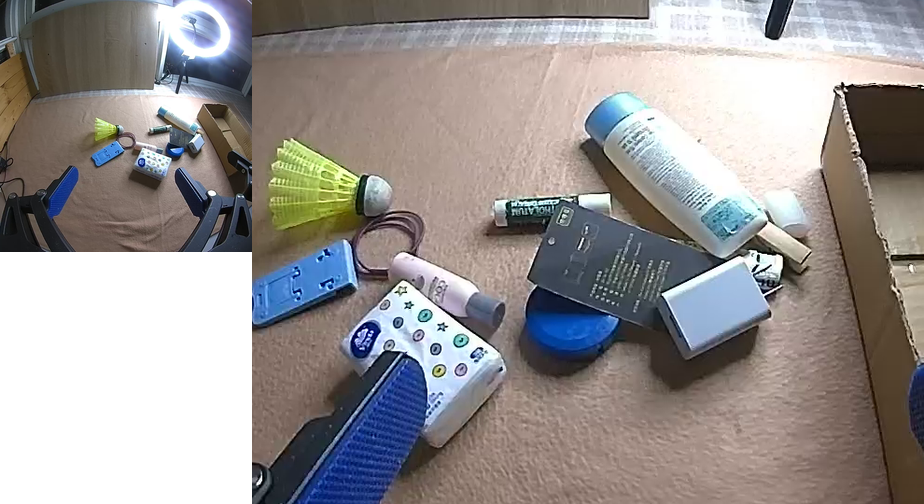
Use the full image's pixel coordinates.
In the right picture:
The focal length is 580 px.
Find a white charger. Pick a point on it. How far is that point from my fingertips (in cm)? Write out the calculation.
Where the fingertips would meet: pixel (671, 350), depth ≈ 12.9 cm
White charger: pixel (715, 305), depth ≈ 26.9 cm
Forward = object depth - fingertip depth = 26.9 - 12.9 = 14.0 cm
Right of the fingertips ≈ 2.2 cm
Down from the fingertips ≈ 1.7 cm
Total distance = sqrt(forward^2 + right^2 + down^2) = sqrt(14.0^2 + 2.2^2 + 1.7^2) = 14.3 cm
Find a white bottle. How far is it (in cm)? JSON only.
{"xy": [678, 175], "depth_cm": 32.6}
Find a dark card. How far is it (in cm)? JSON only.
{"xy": [617, 268], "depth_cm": 28.9}
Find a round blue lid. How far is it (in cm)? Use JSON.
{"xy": [570, 337], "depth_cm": 26.9}
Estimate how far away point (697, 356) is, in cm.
27.7
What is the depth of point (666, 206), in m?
0.33
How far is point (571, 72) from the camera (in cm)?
44.2
